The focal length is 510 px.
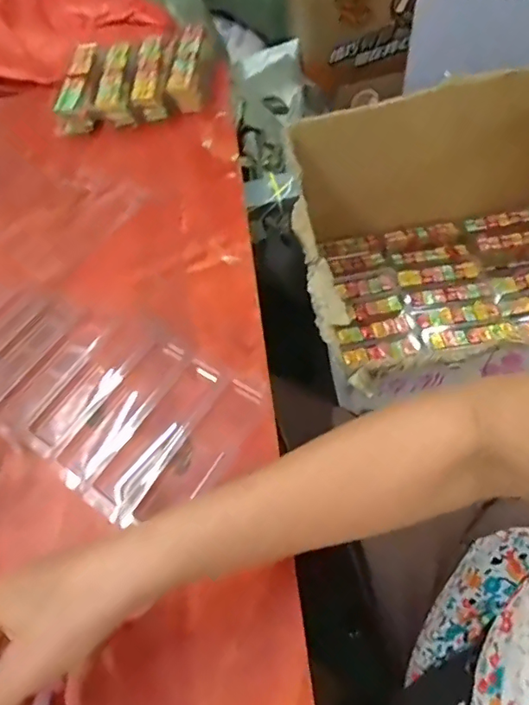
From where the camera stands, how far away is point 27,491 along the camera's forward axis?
15.07 inches

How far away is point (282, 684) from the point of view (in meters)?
0.31

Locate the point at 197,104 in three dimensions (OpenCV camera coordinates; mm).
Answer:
(-75, -277, 566)

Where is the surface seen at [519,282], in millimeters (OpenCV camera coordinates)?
(395, -108, 783)

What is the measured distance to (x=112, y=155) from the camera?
22.00 inches

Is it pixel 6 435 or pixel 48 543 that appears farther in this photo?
pixel 6 435

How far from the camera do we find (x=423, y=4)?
0.80 metres

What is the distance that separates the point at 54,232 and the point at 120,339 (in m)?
0.16

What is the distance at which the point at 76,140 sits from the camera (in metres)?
0.57

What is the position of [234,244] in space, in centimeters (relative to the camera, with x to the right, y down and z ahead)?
(-2.8, -10.3, 48.1)

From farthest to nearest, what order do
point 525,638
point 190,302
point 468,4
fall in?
point 468,4 → point 190,302 → point 525,638

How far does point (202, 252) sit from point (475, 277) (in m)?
0.48

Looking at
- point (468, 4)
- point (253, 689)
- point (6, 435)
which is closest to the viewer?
point (253, 689)

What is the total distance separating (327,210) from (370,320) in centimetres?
17.7

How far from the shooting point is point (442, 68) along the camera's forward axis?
90.5 cm

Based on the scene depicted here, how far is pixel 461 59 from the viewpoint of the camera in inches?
34.45

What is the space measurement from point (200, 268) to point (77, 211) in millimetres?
160

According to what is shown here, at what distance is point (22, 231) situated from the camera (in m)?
0.51

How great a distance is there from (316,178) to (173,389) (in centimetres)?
43.3

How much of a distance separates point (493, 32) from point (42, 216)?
759mm

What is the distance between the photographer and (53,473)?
1.257 ft

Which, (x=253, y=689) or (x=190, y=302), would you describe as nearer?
(x=253, y=689)

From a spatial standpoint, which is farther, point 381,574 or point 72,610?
point 381,574
